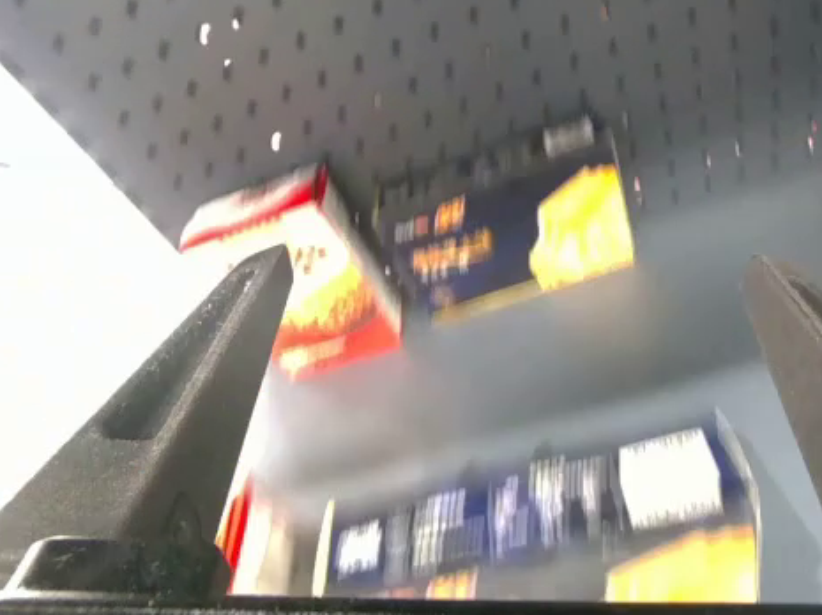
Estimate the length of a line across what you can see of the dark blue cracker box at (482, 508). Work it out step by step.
True span: about 25.0 cm
Opposite edges: (327, 508), (757, 508)
Apparent span = 757 - 327 = 430 px
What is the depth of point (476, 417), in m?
0.391
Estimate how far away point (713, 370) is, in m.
0.365
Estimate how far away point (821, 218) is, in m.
0.404
